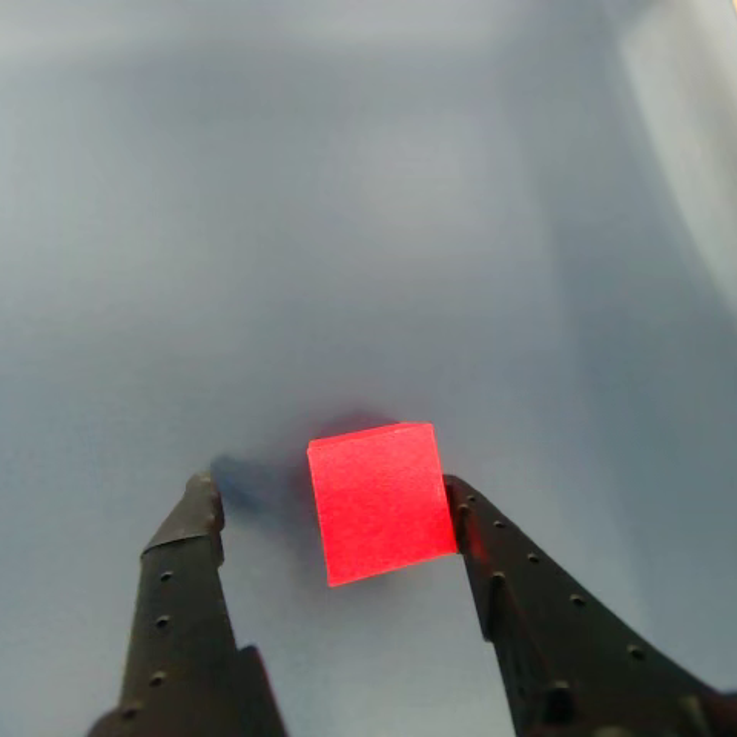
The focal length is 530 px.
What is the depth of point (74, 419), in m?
0.152
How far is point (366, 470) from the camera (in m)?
0.132
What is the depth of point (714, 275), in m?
0.210
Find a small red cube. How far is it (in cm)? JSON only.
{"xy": [384, 515], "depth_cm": 13.0}
